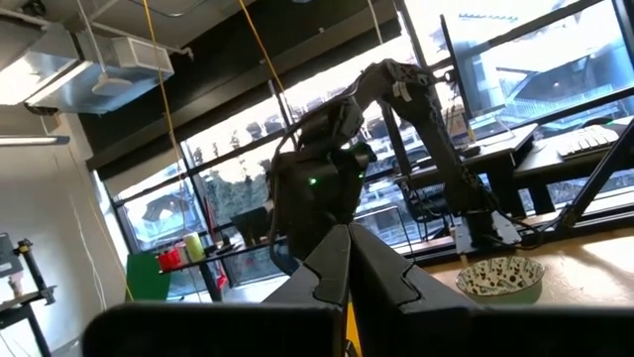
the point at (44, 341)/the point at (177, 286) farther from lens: the point at (177, 286)
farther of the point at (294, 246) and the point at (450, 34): the point at (450, 34)
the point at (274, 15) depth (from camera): 3.25m
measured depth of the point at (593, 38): 2.57m
